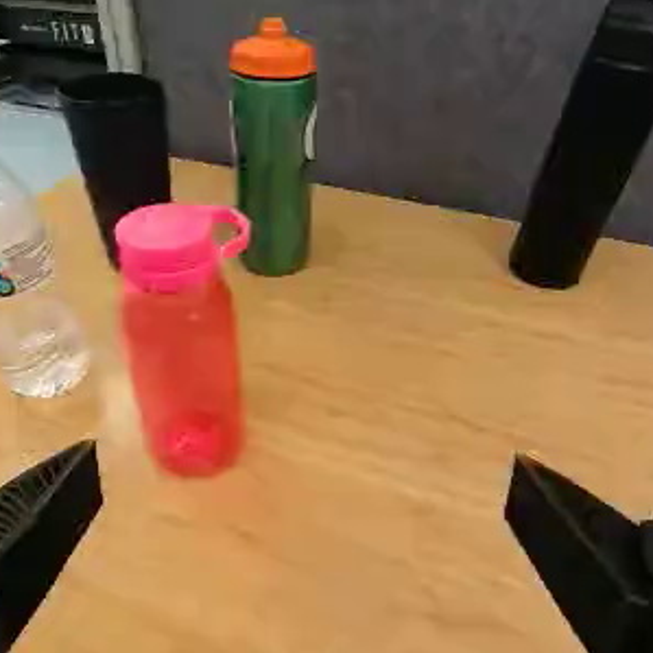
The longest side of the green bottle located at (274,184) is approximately 8.8 inches.
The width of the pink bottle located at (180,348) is 2.4 inches.
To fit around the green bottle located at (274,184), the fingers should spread 2.8 inches.
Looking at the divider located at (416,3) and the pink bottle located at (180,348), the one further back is the divider.
